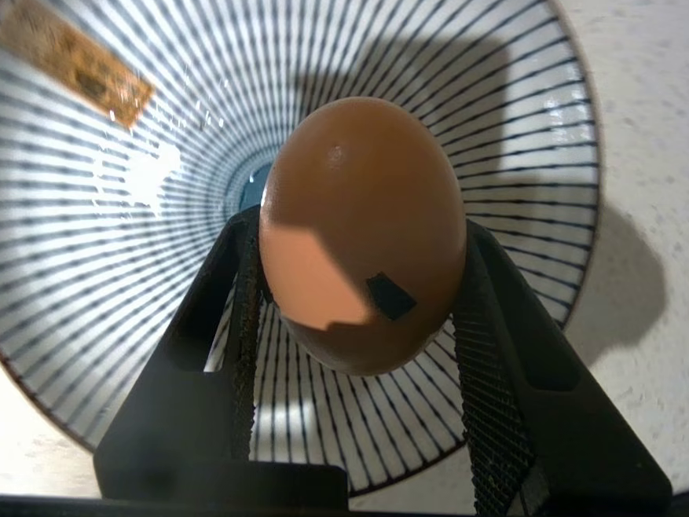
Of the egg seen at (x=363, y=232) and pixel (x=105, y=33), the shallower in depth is the egg seen at (x=363, y=232).
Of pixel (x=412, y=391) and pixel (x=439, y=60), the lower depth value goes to pixel (x=439, y=60).
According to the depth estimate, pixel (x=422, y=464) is 0.164 meters from the camera.
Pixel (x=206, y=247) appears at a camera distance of 0.150 meters.
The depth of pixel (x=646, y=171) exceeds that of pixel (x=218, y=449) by 0.130 meters.
